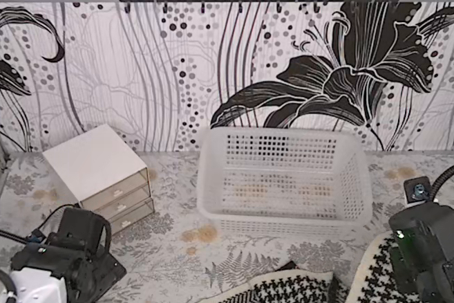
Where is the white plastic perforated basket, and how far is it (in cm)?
(255, 182), 117.2 cm
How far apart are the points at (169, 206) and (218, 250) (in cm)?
16.2
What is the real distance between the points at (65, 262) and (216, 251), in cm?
49.8
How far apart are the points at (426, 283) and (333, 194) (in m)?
0.615
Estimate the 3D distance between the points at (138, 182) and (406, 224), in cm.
62.0
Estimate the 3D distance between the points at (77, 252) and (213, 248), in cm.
47.9
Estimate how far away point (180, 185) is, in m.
1.178
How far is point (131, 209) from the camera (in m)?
1.068
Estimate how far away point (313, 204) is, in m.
1.130
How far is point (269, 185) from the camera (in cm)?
116.4
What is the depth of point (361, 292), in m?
0.766
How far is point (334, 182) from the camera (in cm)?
117.0
